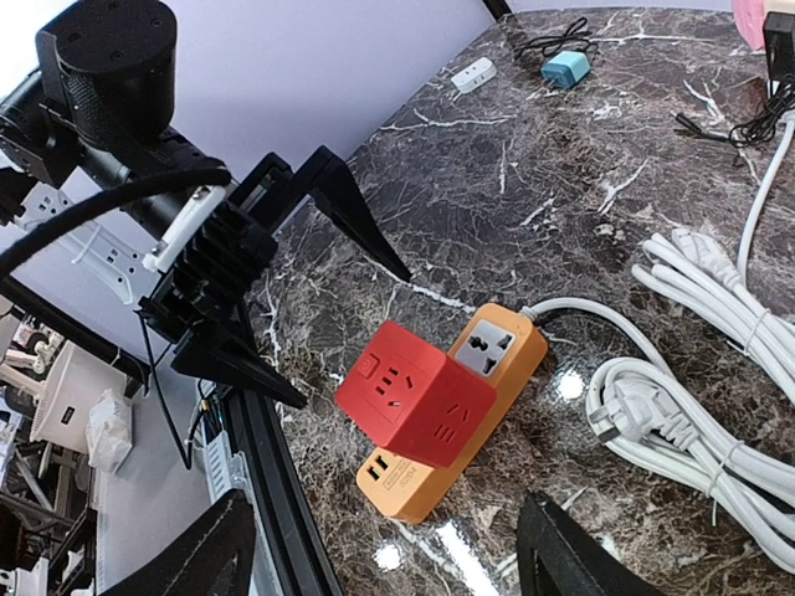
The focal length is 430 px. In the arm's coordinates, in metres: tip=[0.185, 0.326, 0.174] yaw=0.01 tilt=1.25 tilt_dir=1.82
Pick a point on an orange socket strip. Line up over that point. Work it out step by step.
Orange socket strip: at (404, 489)
Where the gripper would land: (565, 553)
Error right in the picture ≈ -0.087 m
Error up in the picture ≈ 0.054 m
Picture right, in the arm's axes = (cos(yaw), sin(yaw)) = (cos(0.01), sin(0.01)) = (1.000, 0.010)
Picture up, in the arm's axes = (-sin(yaw), cos(yaw)) = (-0.010, 1.000)
Move = error right × picture right + error up × picture up = -0.087 × (1.000, 0.010) + 0.054 × (-0.010, 1.000) = (-0.088, 0.053) m
Target = tip + move = (0.185, 0.326) + (-0.088, 0.053) = (0.097, 0.379) m
Distance to move = √((-0.088)² + 0.053²) = 0.103 m
Already lined up (within 0.02 m)? 0.103 ≥ 0.02, so no
